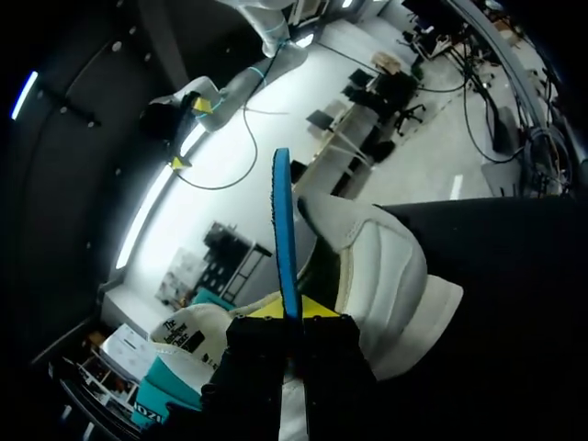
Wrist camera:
- What's the depth of the blue insole at pixel (x=285, y=229) in this frame? A rough figure will do.
- around 0.1 metres
- Quick one: depth of point (x=322, y=163)? A rough figure will do.
- around 3.1 metres
- Tell me the distance between the blue insole at pixel (x=285, y=229) and point (x=163, y=200). A rough figure will do.
- around 3.5 metres
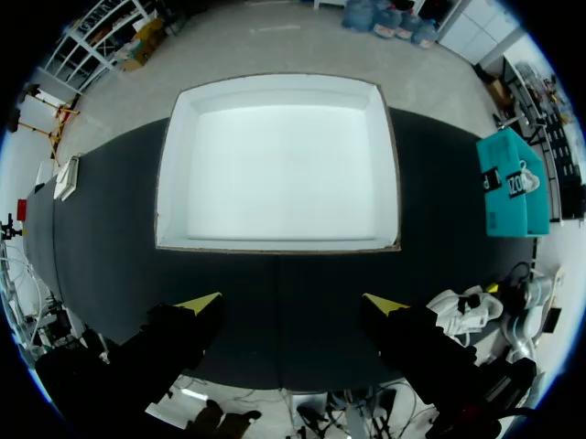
- What's the depth of the empty box at pixel (x=279, y=165) in this frame? A rough figure will do.
- around 0.4 metres
- Quick one: depth of point (x=376, y=101)? A rough figure will do.
- around 0.3 metres
- Tell me the distance between point (x=320, y=262) and the empty box at pixel (x=279, y=165). A rough figure will do.
- around 0.2 metres
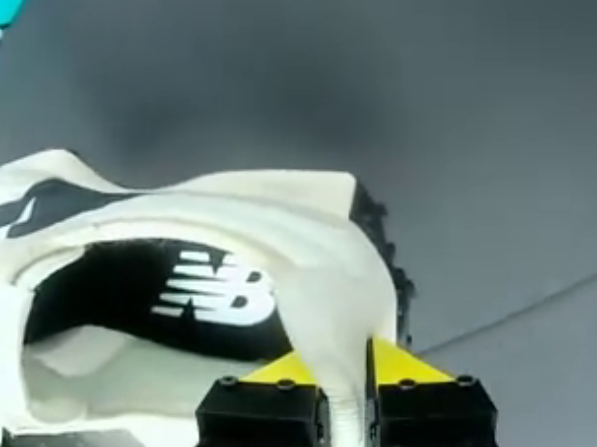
- What's the depth of point (x=322, y=323) in this frame? A rough figure will do.
- around 0.1 metres
- Quick one: depth of point (x=448, y=221)? A rough figure will do.
- around 0.3 metres
- Tell me the distance between point (x=225, y=424) and point (x=174, y=6). A rough figure will do.
- around 0.3 metres
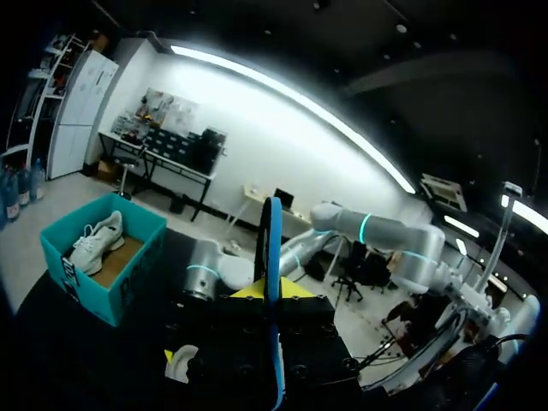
- What's the depth of point (x=396, y=131) in this frame? A rough figure will do.
- around 2.9 metres
- Quick one: depth of point (x=195, y=193)? A rough figure will do.
- around 2.9 metres
- Tell me the distance between point (x=223, y=212) and point (x=169, y=255). A rough figure will do.
- around 2.5 metres
